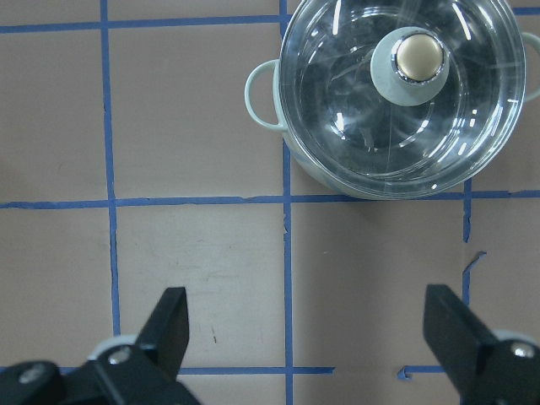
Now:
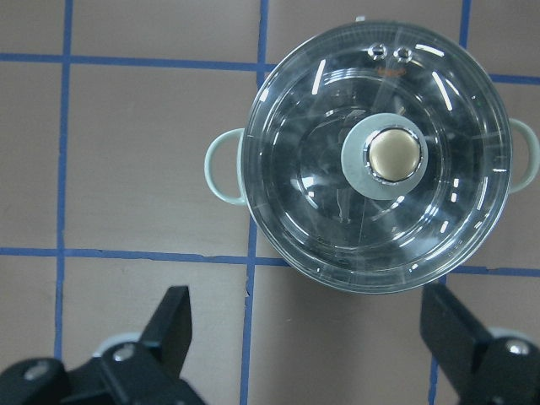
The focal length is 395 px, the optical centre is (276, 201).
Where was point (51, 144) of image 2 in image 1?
[96, 104]
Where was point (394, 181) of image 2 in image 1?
[422, 81]
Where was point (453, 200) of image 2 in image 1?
[474, 112]
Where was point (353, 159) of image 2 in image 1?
[381, 70]
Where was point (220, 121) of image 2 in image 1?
[250, 70]
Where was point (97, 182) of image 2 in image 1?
[141, 136]
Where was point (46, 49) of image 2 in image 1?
[87, 17]
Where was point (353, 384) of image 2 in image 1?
[389, 309]
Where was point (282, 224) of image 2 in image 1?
[318, 144]
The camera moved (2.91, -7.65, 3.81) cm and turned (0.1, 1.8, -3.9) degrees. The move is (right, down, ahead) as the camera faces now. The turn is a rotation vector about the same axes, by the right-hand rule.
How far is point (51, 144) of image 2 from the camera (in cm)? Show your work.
Match in image 1: (96, 104)
Lens distortion: small
Without the rotation = (96, 104) rotated by (-0.1, -1.8, 3.9) degrees = (88, 91)
Disparity in y = 91 - 144 = -53 px
Pixels from centre = 91 - 201 = -110 px
Depth = (focal length * move down - pixels from centre * move ahead) / disparity = (395 * (-7.65) - (-110) * 3.81) / (-53) = (-3021.75 - (-419.1)) / (-53) = -2602.65 / (-53) = 49.1 cm
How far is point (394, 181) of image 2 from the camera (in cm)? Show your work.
Match in image 1: (422, 81)
Lens distortion: small
Without the rotation = (422, 81) rotated by (-0.1, -1.8, 3.9) degrees = (416, 93)
Disparity in y = 93 - 181 = -88 px
Pixels from centre = 93 - 201 = -108 px
Depth = (focal length * move down - pixels from centre * move ahead) / disparity = (395 * (-7.65) - (-108) * 3.81) / (-88) = (-3021.75 - (-411.48)) / (-88) = -2610.27 / (-88) = 29.7 cm
